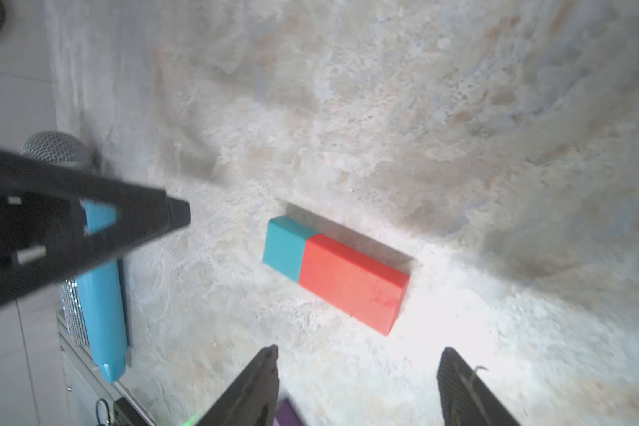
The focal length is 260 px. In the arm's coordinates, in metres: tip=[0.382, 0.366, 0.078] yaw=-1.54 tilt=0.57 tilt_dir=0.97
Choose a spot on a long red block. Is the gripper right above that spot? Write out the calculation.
Long red block: at (350, 279)
Spot straight below the gripper: (396, 304)
Error right in the image ~ -0.027 m
Error up in the image ~ 0.008 m
Image right, in the arm's axes = (cos(yaw), sin(yaw)) = (cos(-1.54), sin(-1.54)) = (0.031, -1.000)
Image up, in the arm's axes = (-sin(yaw), cos(yaw)) = (1.000, 0.031)
Move = error right * image right + error up * image up = -0.027 * (0.031, -1.000) + 0.008 * (1.000, 0.031) = (0.007, 0.027) m
New position = tip + move = (0.382, 0.366) + (0.007, 0.027) = (0.389, 0.393) m
Length of the move = sqrt(0.007**2 + 0.027**2) = 0.028 m
Lined up (within 0.02 m)? 0.028 >= 0.02, so no
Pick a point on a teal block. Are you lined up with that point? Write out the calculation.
Teal block: at (288, 235)
Spot straight below the gripper: (396, 304)
Error right in the image ~ -0.069 m
Error up in the image ~ 0.026 m
Image right, in the arm's axes = (cos(yaw), sin(yaw)) = (cos(-1.54), sin(-1.54)) = (0.031, -1.000)
Image up, in the arm's axes = (-sin(yaw), cos(yaw)) = (1.000, 0.031)
Move = error right * image right + error up * image up = -0.069 * (0.031, -1.000) + 0.026 * (1.000, 0.031) = (0.024, 0.070) m
New position = tip + move = (0.382, 0.366) + (0.024, 0.070) = (0.406, 0.436) m
Length of the move = sqrt(0.024**2 + 0.070**2) = 0.074 m
Lined up (within 0.02 m)? 0.074 >= 0.02, so no
